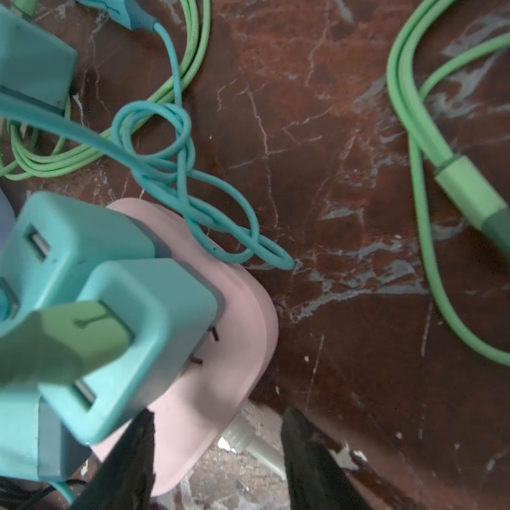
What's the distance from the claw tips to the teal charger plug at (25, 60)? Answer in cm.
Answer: About 18.8 cm.
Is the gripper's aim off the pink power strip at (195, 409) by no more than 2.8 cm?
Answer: Yes.
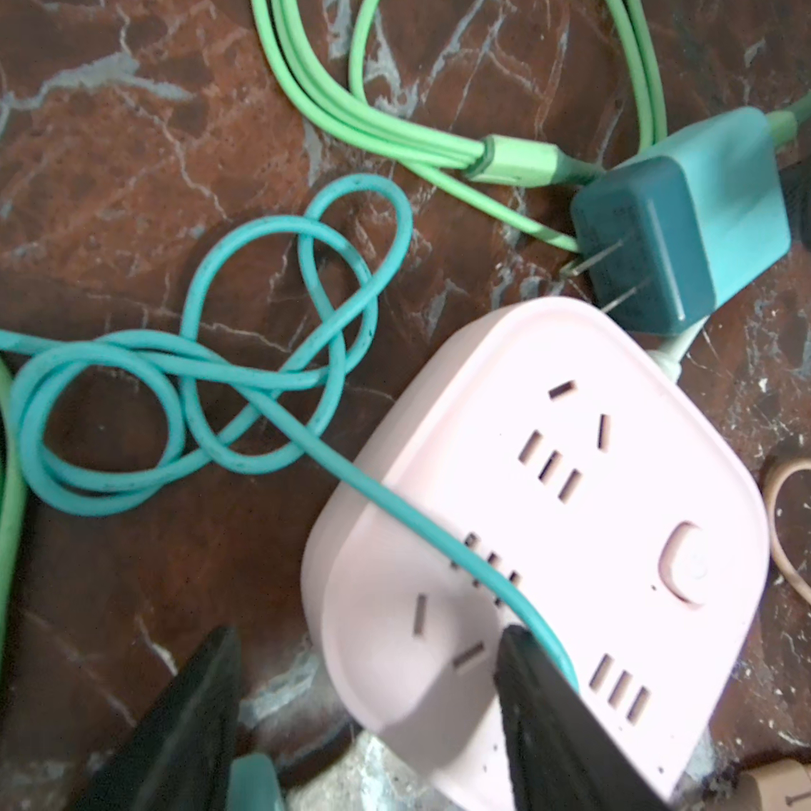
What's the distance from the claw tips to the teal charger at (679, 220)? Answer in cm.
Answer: About 11.8 cm.
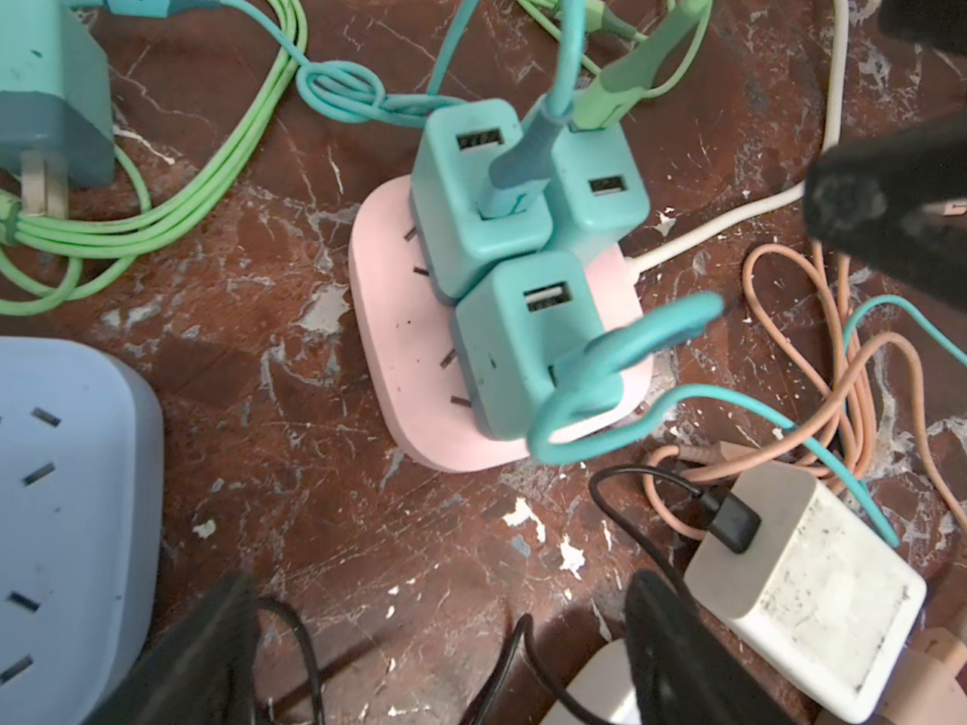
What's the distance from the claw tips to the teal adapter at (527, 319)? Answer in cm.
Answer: About 6.0 cm.
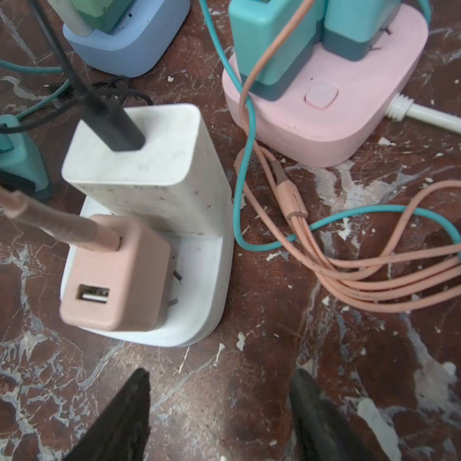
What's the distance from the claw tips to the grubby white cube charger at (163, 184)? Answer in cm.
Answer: About 6.8 cm.
